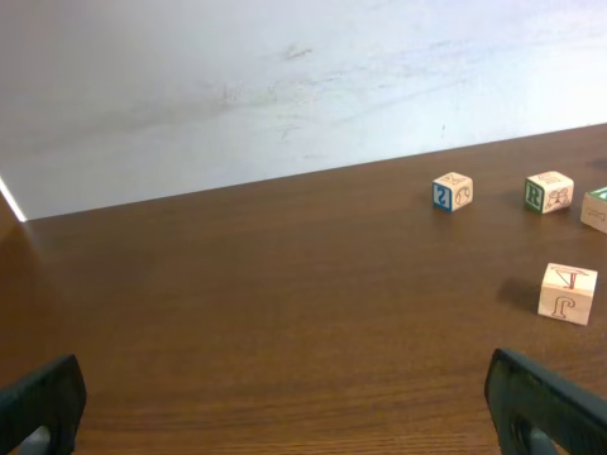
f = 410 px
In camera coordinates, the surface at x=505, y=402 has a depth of 9cm.
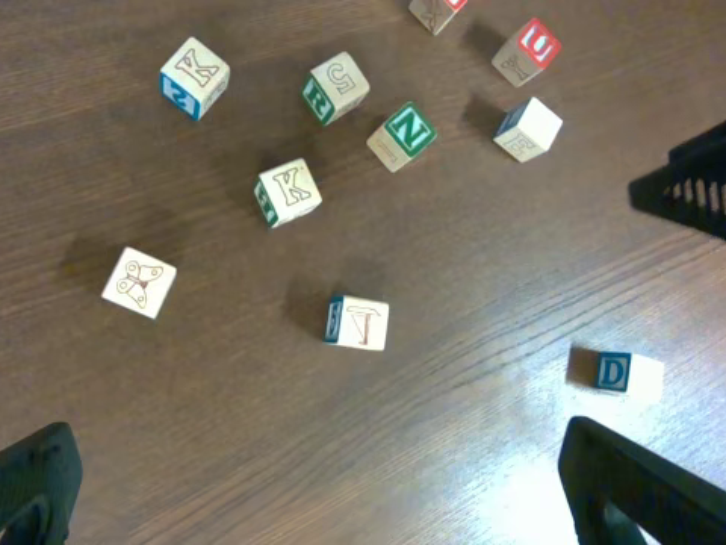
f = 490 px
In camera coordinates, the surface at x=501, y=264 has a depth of 38cm.
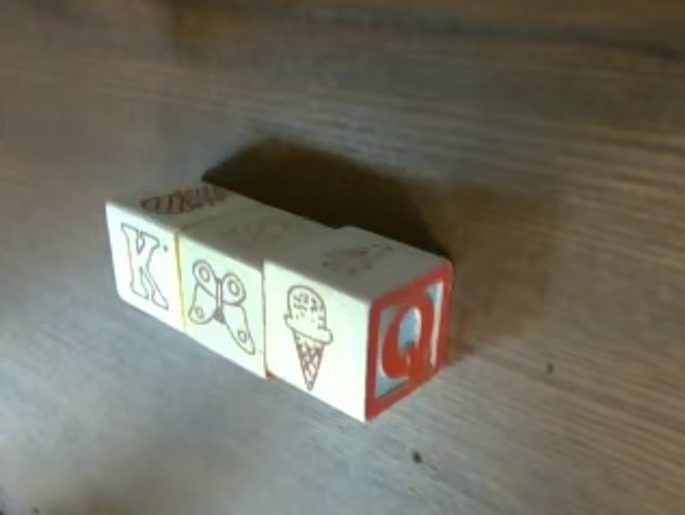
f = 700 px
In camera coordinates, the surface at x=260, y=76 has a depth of 18cm.
